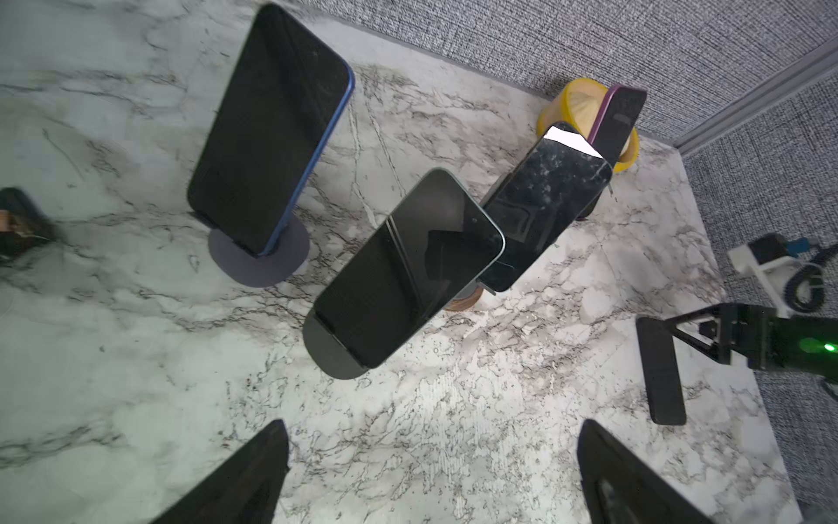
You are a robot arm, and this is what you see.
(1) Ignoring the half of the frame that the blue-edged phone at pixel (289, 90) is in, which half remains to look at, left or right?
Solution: right
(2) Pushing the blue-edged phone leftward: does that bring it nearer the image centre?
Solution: no
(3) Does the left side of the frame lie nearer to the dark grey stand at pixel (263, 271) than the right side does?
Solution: yes
